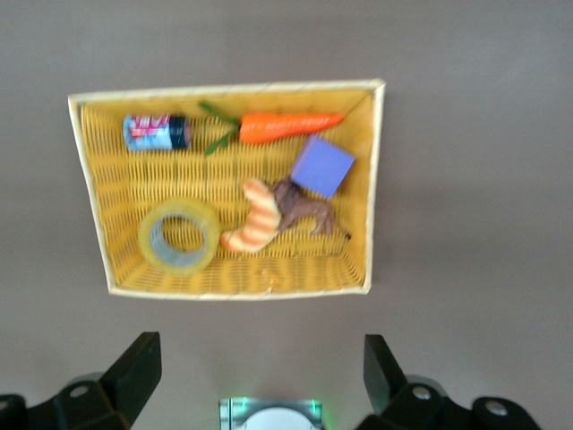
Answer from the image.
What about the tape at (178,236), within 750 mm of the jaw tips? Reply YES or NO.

YES

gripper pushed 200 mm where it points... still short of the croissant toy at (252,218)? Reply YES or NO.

YES

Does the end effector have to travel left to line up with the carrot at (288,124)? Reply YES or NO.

NO

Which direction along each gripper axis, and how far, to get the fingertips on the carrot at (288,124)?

1.4 cm right; 14.7 cm up; 32.4 cm forward

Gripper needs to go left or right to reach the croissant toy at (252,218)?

left

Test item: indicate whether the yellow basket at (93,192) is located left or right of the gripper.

left

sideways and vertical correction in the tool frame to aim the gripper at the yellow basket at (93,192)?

24.8 cm left; 5.7 cm up

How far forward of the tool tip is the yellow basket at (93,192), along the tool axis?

~30.9 cm

